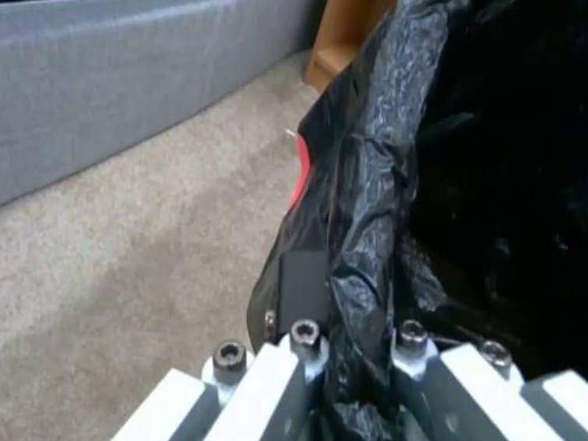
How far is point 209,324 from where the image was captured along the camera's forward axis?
0.499 m

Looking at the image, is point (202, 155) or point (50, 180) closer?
point (50, 180)

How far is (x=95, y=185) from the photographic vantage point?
1.826 feet

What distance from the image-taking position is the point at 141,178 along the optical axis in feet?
1.957

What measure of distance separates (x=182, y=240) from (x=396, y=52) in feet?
1.576

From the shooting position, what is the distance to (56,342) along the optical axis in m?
0.418

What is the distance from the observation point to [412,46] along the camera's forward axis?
0.417ft

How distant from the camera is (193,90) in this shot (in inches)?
27.06

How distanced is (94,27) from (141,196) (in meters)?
0.183

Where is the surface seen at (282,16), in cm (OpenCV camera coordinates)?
(-2.4, -33.2, 83.9)

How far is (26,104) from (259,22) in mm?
448

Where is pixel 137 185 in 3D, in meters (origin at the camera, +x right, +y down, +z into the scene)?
(-0.240, -0.039, 0.585)

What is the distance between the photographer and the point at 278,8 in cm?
81.0

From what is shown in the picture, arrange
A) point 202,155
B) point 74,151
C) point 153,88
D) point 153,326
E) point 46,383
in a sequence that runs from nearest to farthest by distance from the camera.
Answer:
point 46,383
point 153,326
point 74,151
point 153,88
point 202,155

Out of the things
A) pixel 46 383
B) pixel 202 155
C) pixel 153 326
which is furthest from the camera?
pixel 202 155

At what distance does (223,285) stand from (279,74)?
1.704 feet

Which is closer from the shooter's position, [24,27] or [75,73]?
[24,27]

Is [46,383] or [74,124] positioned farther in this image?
[74,124]

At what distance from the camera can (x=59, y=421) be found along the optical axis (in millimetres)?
378

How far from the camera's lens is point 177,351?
0.463 meters

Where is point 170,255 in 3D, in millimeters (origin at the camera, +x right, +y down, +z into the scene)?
(-174, 37, 537)

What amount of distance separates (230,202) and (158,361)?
0.247 meters

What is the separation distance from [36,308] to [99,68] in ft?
0.783
